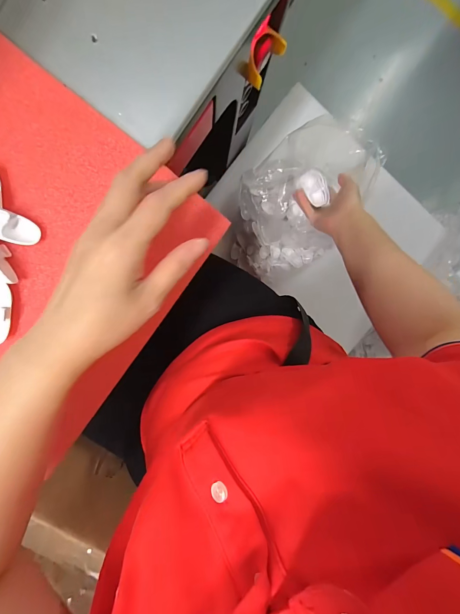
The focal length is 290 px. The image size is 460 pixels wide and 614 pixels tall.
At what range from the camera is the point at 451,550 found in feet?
0.41

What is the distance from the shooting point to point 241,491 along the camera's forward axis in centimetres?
18.2

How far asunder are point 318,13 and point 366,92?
284 mm

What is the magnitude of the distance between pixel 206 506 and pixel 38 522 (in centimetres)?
35.7

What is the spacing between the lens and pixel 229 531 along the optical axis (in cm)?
17.2

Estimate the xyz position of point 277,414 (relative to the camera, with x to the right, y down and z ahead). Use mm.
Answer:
(34, 76, 207)

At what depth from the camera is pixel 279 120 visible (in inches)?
26.52

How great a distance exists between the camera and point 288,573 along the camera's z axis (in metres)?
0.14

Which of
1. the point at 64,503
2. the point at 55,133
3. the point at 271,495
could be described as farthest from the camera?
the point at 64,503

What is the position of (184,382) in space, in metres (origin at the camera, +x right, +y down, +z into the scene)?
(-0.054, 0.091, 0.350)

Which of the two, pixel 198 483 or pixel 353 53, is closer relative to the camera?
pixel 198 483

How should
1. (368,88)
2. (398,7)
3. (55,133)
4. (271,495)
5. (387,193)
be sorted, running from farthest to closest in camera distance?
(368,88), (398,7), (387,193), (55,133), (271,495)

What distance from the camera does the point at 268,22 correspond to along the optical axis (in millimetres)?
328

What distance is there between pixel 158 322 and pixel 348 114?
1.16 metres

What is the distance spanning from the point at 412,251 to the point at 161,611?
864 millimetres

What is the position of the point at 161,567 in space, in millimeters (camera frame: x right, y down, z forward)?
(-39, 149, 167)

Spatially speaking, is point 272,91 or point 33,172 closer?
point 33,172

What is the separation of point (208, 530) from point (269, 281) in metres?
0.58

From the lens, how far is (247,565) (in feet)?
0.52

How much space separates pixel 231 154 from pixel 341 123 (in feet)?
2.20

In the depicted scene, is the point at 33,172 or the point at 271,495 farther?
the point at 33,172

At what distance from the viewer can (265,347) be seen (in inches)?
13.75

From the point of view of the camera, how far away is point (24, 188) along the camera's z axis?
262 millimetres
